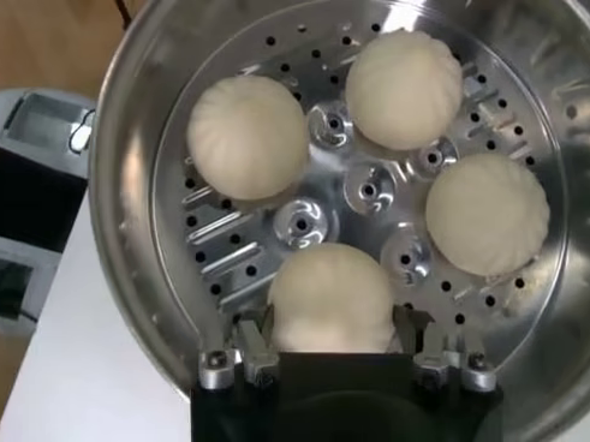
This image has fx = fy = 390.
what is distance of the spot at (118,157) to the camera
[inches] Reply in plain English. -> I'd say 8.1 inches.
Length of the straight line joining the spot at (208,382) and the spot at (7,360) (inches)? Reply in plain English. -> Estimated: 46.3 inches.
From where this photo was taken, how far away is the spot at (158,53) (inches)? Reply in plain English. -> Depth: 8.6 inches.
